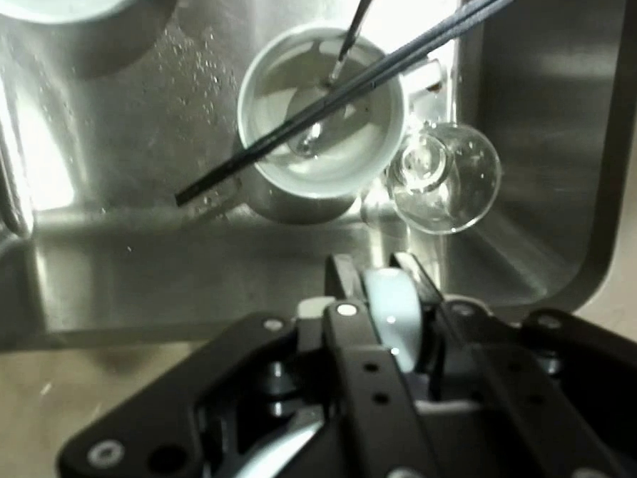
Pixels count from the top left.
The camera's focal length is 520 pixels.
is the camera less than 20 cm away from the surface at (x=367, y=276)
Answer: yes
depth from camera for the surface at (x=130, y=99)
Answer: 40.4 cm
If I drew a straight line from the surface at (x=189, y=314) to the surface at (x=130, y=99), how long would it be?
Answer: 19.5 cm
How far apart are the surface at (x=266, y=234) and the surface at (x=367, y=276) in real space, point to point?
Answer: 28.9 cm
need distance the surface at (x=16, y=233) to the surface at (x=73, y=401)
Answer: 20.2 cm
Find how much deeper the surface at (x=266, y=234) is than the surface at (x=73, y=401) in this image.
Answer: 16.2 cm
Please tell me the depth of the surface at (x=247, y=14) as seen from the camera.
Answer: 39.1 cm
